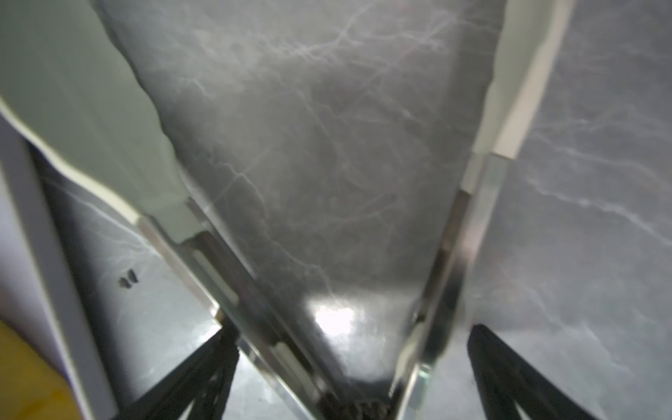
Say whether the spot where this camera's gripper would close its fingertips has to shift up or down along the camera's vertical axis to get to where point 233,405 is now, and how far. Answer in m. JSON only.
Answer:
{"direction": "down", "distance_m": 0.038}

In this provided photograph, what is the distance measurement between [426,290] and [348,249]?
0.036 meters

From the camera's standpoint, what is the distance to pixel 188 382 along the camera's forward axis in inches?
2.66

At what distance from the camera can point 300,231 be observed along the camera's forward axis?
0.314 ft

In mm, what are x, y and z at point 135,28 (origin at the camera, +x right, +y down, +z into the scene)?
(-78, -58, 84)

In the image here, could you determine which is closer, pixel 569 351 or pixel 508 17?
pixel 508 17

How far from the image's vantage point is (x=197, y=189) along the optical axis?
0.306ft

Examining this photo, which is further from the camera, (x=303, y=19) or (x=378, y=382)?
(x=378, y=382)

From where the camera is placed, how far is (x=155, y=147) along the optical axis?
84mm

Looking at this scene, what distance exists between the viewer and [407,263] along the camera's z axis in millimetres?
97

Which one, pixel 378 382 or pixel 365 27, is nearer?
pixel 365 27

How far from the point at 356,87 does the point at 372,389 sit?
0.400 feet

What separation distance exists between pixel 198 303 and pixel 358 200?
8.1cm

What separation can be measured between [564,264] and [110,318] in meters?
0.194

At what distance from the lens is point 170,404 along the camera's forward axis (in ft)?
0.201

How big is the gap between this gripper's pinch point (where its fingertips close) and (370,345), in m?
0.016

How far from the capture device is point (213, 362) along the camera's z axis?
0.078m

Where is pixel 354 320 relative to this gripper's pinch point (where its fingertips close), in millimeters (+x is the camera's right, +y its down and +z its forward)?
(2, -3, 8)

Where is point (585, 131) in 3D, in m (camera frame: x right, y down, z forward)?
(0.087, -0.025, 0.088)

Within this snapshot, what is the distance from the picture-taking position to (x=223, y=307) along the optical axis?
78 mm

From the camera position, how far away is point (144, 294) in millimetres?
101

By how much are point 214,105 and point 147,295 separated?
8.1cm

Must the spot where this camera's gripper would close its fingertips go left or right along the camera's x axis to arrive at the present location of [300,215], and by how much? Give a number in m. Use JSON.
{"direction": "left", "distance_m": 0.019}

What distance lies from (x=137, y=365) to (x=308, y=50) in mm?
147

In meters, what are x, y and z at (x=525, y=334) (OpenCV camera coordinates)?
(0.075, 0.054, 0.102)
